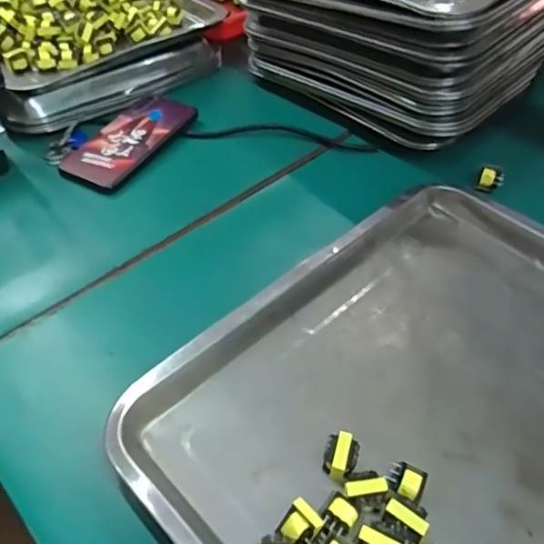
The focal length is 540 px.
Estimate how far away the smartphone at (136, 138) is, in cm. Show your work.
Opposite edges: (80, 181), (178, 101)
Real size across the view ≈ 13.5 cm
Size in pixels = √((178 − 80)² + (181 − 101)²) = 127 px
Distance from the camera = focal length × real size ÷ size in pixels = 540 × 13.5 ÷ 127 = 57.4 cm
